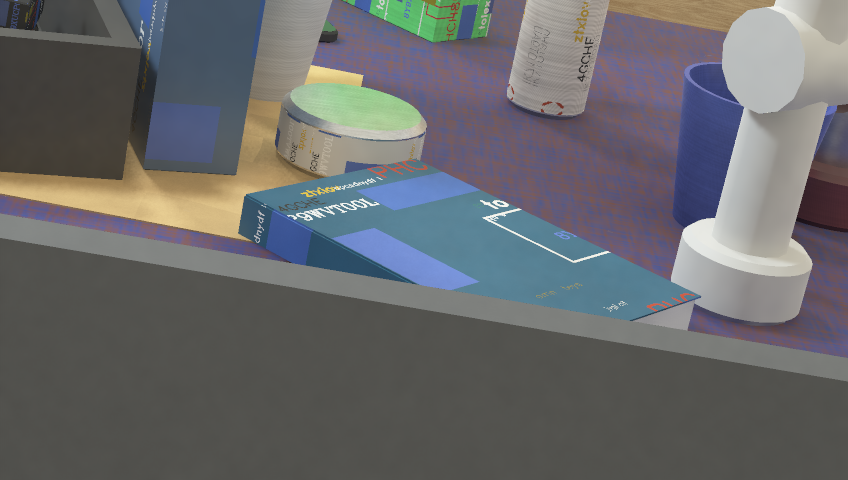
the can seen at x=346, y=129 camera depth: 45.4 inches
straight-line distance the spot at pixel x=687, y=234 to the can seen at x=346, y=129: 7.9 inches
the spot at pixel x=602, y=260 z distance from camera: 42.2 inches
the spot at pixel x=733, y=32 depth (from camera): 41.8 inches
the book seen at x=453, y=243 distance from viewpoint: 41.5 inches
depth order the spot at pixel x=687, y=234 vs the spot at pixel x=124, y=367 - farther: the spot at pixel x=687, y=234
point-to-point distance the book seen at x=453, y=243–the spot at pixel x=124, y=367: 15.5 inches
